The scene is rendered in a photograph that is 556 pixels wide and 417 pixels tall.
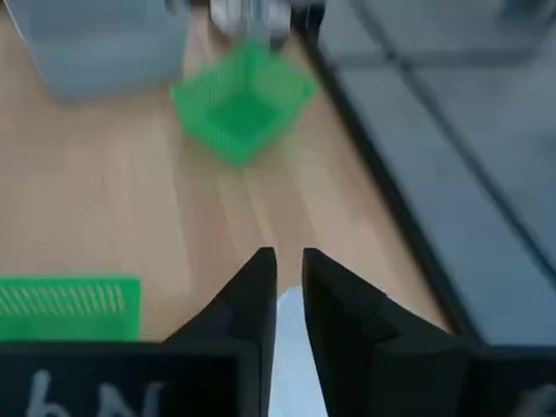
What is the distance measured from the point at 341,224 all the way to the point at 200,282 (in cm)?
16.8

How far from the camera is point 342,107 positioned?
52.9cm

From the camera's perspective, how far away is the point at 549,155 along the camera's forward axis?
6.659 feet

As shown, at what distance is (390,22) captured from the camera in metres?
2.549

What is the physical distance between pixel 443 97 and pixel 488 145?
378mm

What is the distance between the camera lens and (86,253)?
1.092ft

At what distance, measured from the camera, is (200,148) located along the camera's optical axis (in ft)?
1.446

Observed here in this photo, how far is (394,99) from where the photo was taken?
2.054 m

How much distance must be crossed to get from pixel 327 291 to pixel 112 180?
0.363 meters

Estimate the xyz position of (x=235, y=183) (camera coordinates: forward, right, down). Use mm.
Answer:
(420, -49, -28)

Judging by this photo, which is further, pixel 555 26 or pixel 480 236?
pixel 555 26

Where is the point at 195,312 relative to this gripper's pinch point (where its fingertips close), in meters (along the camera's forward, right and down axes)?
(0.215, -0.076, 0.074)

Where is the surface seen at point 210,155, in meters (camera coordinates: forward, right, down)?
(0.437, -0.081, -0.063)

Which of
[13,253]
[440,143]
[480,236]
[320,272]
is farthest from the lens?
[440,143]

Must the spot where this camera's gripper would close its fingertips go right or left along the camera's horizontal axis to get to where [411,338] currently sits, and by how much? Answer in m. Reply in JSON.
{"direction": "right", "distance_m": 0.019}

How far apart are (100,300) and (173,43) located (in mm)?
337

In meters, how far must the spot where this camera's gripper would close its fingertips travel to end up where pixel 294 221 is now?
0.297

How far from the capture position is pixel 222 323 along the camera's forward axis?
0.062 metres

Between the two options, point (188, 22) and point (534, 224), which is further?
point (534, 224)

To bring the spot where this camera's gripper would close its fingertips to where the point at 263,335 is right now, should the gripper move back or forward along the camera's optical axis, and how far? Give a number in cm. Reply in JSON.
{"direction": "back", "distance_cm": 4.2}

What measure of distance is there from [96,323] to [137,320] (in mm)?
43

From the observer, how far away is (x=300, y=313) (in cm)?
34.9

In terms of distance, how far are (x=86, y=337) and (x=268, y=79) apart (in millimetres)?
375

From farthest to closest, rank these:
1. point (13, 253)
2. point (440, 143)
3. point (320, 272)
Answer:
point (440, 143) > point (13, 253) > point (320, 272)

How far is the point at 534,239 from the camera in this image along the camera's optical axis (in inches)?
65.09

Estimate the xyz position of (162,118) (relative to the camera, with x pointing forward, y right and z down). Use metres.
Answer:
(0.457, -0.146, -0.113)

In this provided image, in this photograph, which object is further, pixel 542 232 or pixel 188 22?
pixel 542 232
